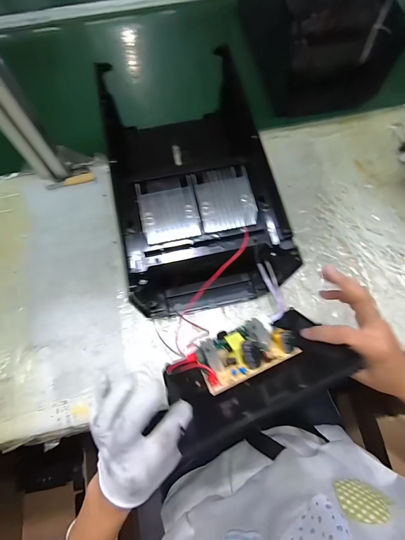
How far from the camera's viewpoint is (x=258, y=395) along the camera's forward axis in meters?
0.313

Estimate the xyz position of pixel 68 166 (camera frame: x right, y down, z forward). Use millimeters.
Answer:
(-225, -173, 482)

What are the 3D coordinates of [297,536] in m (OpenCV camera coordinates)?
(0.081, 0.225, 0.243)

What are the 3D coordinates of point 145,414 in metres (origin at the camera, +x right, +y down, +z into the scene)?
(-0.046, 0.116, 0.231)

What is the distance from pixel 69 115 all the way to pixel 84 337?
0.386m

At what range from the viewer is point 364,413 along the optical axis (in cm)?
88.1

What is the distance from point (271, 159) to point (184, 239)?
0.841 ft

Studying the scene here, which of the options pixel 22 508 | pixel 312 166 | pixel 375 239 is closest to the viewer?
pixel 375 239

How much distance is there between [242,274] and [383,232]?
0.233 meters

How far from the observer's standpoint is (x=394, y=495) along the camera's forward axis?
11.19 inches

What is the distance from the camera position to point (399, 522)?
23.3cm

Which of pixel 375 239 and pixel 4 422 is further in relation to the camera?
pixel 375 239

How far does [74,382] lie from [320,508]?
0.315 metres

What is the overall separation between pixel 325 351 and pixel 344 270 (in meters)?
0.184

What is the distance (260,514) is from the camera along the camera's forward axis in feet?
0.942

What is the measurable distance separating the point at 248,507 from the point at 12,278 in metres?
0.432

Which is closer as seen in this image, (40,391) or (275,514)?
(275,514)

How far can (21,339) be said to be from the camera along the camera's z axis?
16.19 inches

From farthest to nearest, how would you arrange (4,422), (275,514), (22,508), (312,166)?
(22,508) → (312,166) → (4,422) → (275,514)

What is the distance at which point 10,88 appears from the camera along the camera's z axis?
350mm

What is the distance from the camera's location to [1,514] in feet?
2.881

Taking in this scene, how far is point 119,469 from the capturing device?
0.800 feet

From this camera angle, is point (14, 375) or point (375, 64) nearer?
point (14, 375)
